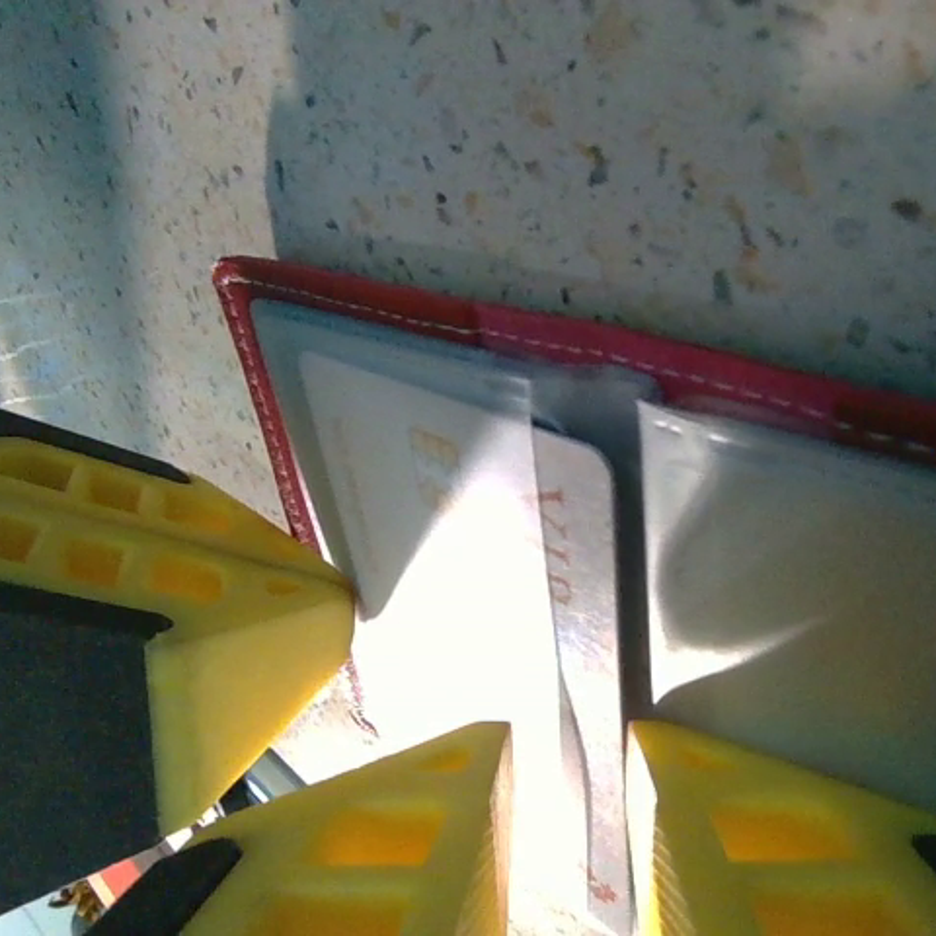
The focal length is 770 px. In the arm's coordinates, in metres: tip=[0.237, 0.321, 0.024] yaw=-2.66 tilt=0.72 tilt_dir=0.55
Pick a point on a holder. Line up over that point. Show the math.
Holder: at (712, 371)
Spot straight below the gripper: (603, 728)
Offset right in the picture: about 0.009 m
Offset up in the picture: about 0.049 m
Picture right, in the arm's axes = (cos(yaw), sin(yaw)) = (cos(-2.66), sin(-2.66)) = (-0.886, -0.463)
Picture up, in the arm's axes = (-sin(yaw), cos(yaw)) = (0.463, -0.886)
Move = offset right * picture right + offset up * picture up = 0.009 * (-0.886, -0.463) + 0.049 * (0.463, -0.886) = (0.015, -0.048) m
Target = tip + move = (0.237, 0.321) + (0.015, -0.048) = (0.252, 0.273) m
Distance to move = sqrt(0.015^2 + (-0.048)^2) = 0.050 m
Lined up before moving (within 0.02 m)? 0.050 >= 0.02, so no
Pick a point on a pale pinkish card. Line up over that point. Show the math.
Pale pinkish card: at (584, 568)
Spot straight below the gripper: (603, 728)
Offset right in the picture: about -0.002 m
Offset up in the picture: about 0.024 m
Picture right, in the arm's axes = (cos(yaw), sin(yaw)) = (cos(-2.66), sin(-2.66)) = (-0.886, -0.463)
Picture up, in the arm's axes = (-sin(yaw), cos(yaw)) = (0.463, -0.886)
Move = offset right * picture right + offset up * picture up = -0.002 * (-0.886, -0.463) + 0.024 * (0.463, -0.886) = (0.013, -0.020) m
Target = tip + move = (0.237, 0.321) + (0.013, -0.020) = (0.250, 0.301) m
Distance to move = sqrt(0.013^2 + (-0.020)^2) = 0.024 m
Lined up before moving (within 0.02 m)? 0.024 >= 0.02, so no
